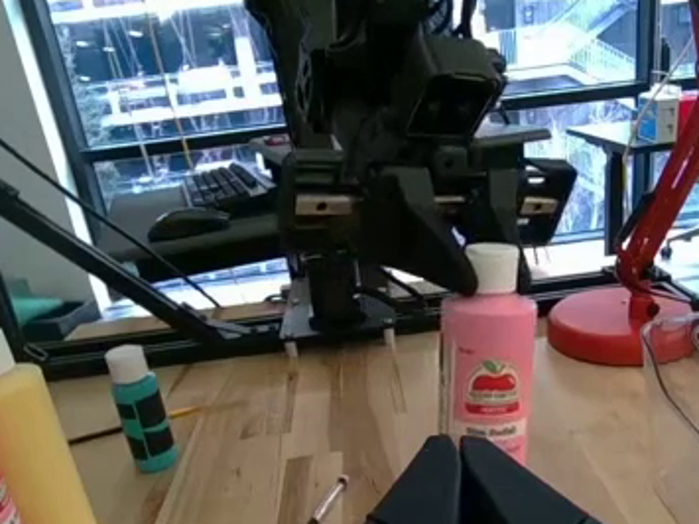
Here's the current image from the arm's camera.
(1) If the yellow bottle at (x=0, y=389) is dragged toward the pink paint bottle at (x=491, y=320), which side of the yellow bottle at (x=0, y=389) leads, right or left? Return JSON.
Solution: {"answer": "right"}
(2) Suppose the picture were reflected as in a mirror. Where would the yellow bottle at (x=0, y=389) sit relative to the gripper, right or left? Return JSON.
Solution: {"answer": "right"}
